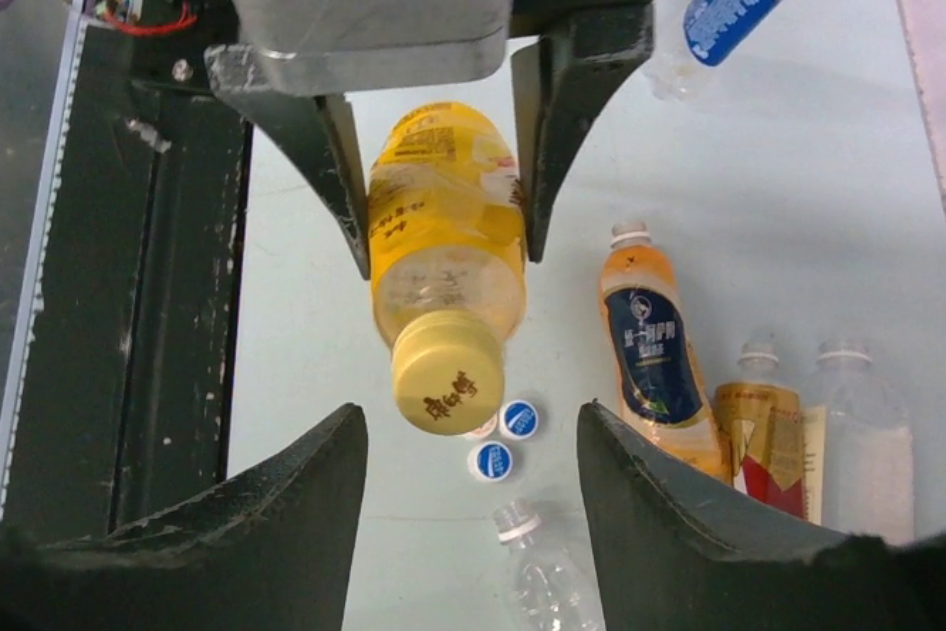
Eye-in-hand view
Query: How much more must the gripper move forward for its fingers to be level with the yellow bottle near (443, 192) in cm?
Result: approx. 10.0 centimeters
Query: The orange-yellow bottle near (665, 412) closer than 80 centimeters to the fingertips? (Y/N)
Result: Y
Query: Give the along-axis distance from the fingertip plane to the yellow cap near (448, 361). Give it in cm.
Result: approx. 1.3 centimeters
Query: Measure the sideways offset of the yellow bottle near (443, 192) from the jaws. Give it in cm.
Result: left by 0.9 centimeters
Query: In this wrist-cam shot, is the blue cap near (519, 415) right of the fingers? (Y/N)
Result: Y
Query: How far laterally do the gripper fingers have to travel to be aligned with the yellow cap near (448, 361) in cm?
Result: left by 0.5 centimeters
